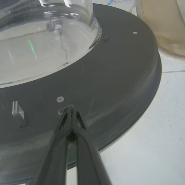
The spot at pixel column 172, row 35 lies at roughly 35.6 cm from the camera.
Looking through the camera, the spot at pixel column 174, row 39 is about 35.5 cm away.
The distance separating the spot at pixel column 184, row 30 and the spot at pixel column 174, row 39 is roughly 2.7 cm.
